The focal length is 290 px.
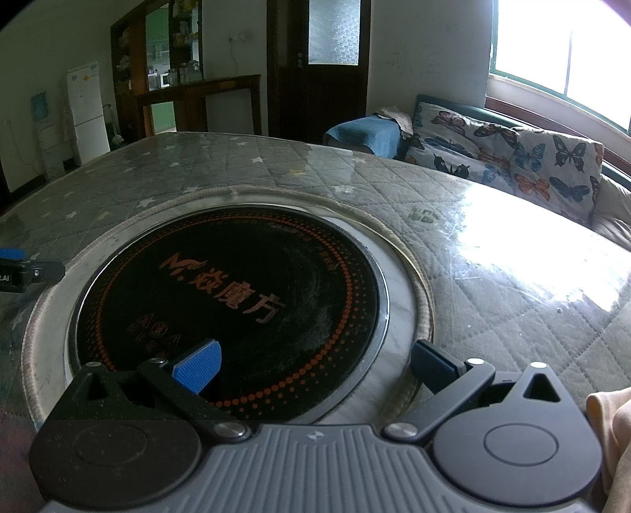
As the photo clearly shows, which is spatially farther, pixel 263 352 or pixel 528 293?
pixel 528 293

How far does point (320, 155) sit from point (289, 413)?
0.380m

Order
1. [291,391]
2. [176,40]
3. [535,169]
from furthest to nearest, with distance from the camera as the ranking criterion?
[176,40], [535,169], [291,391]

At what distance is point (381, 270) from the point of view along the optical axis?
21.5 centimetres

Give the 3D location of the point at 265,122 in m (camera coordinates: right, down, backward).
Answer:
(-0.444, -1.291, -2.252)

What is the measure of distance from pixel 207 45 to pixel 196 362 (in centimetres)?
307.0

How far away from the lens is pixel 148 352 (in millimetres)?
151

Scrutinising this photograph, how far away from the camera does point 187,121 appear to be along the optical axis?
2.536m

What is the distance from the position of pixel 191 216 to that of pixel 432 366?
260 millimetres

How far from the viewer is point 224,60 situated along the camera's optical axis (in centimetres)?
202.8

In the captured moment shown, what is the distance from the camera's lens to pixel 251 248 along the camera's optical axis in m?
0.235

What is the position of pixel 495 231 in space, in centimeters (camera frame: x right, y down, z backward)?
(18.8, -4.4, -26.3)

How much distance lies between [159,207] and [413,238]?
0.875 ft

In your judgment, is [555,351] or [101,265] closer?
[555,351]

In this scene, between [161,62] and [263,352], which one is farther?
[161,62]

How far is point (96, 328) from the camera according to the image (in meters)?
0.160

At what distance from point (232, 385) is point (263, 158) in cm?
35.6

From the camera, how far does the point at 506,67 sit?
5.000 feet

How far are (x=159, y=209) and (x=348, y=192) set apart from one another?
8.37 inches

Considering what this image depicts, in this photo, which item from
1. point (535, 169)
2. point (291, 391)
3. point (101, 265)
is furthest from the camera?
point (535, 169)

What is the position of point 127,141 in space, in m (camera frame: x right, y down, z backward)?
(-2.880, -2.000, -3.424)

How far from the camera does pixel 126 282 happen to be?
198 millimetres

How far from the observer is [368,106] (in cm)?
172.6
